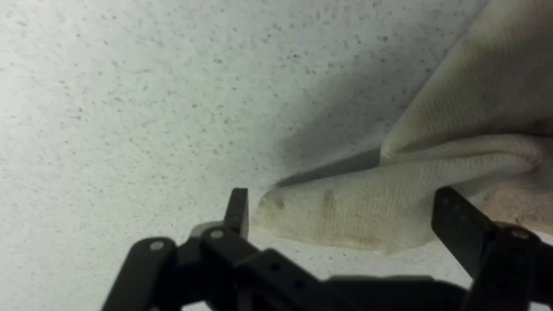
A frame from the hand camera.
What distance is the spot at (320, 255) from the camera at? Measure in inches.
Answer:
The depth is 9 inches.
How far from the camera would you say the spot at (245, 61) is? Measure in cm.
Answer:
I'd say 15 centimetres.
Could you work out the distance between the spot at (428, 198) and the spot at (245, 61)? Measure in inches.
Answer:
Roughly 4 inches in a straight line.
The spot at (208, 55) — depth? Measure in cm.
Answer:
Somewhere near 15 centimetres.
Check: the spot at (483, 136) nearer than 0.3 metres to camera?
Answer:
yes
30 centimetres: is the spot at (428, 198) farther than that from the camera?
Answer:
no
